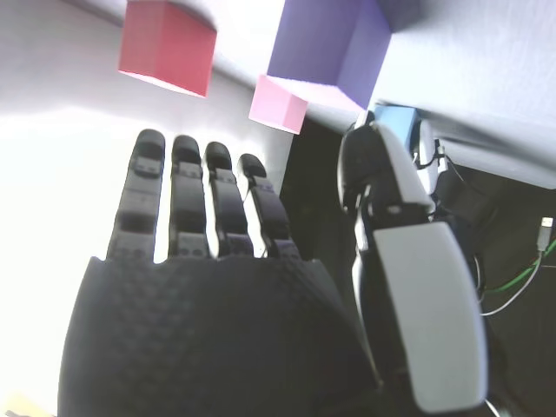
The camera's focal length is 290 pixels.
**Question:** How much farther from the camera is the spot at pixel [221, 109] than the spot at pixel [23, 18] in centimeters?
**Answer:** 29.7

**Question:** Ranking the spot at pixel [21, 75] and the spot at pixel [484, 16] by distance from the camera, which comes out farther?
**Answer:** spot at pixel [21, 75]

**Question:** Does the spot at pixel [78, 49] sit beyond the 20 cm mark from the camera?
**Answer:** Yes.

**Question:** How much distance separates the camera from the spot at pixel [265, 111] in centimeters?
**Answer:** 45.1

**Question:** Can you tell how far the spot at pixel [410, 21] is from the camera in centimeters?
**Answer:** 18.1

